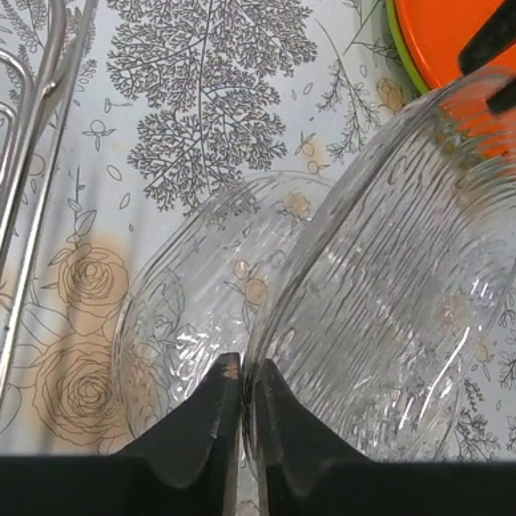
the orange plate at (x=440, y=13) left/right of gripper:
right
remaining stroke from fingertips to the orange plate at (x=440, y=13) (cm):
23.0
